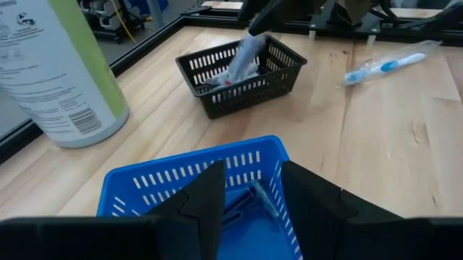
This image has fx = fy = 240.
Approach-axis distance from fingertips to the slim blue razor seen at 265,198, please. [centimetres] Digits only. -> 9
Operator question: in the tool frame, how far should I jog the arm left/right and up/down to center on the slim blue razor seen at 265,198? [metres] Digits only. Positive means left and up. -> (-0.02, -0.08)
